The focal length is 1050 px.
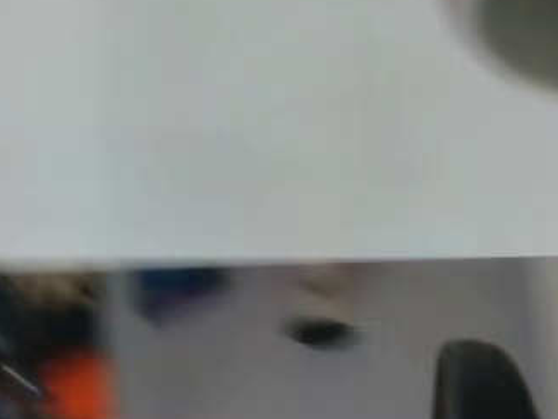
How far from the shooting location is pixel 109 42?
1.063 ft

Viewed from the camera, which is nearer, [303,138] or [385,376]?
[303,138]

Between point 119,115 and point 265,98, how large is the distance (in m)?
0.055

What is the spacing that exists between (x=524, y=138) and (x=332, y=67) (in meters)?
0.098

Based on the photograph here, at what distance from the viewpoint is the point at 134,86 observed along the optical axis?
35.6 centimetres

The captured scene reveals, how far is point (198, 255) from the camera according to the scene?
561 millimetres

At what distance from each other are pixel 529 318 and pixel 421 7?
1.015 meters

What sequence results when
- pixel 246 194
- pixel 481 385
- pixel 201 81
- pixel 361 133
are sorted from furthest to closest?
1. pixel 246 194
2. pixel 361 133
3. pixel 201 81
4. pixel 481 385

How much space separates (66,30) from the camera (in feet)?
1.053

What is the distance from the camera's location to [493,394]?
109 millimetres

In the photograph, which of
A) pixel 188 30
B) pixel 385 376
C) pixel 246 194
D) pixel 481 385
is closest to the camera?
pixel 481 385

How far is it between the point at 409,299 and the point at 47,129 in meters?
0.961

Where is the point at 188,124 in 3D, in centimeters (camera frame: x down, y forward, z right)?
(-3.2, 38.7, -3.4)

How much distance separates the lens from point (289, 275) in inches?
52.30

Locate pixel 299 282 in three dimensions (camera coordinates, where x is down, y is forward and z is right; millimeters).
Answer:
(92, 1328, 26)

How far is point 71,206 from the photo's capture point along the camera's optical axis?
483 millimetres

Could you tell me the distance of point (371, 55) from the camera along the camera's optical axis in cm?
33.2

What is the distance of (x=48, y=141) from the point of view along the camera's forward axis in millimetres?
406

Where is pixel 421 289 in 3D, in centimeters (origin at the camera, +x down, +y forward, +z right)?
(9.9, 131.1, 17.6)

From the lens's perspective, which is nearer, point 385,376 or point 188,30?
point 188,30

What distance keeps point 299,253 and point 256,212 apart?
0.249 feet

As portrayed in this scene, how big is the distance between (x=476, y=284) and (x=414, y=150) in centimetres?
92.6
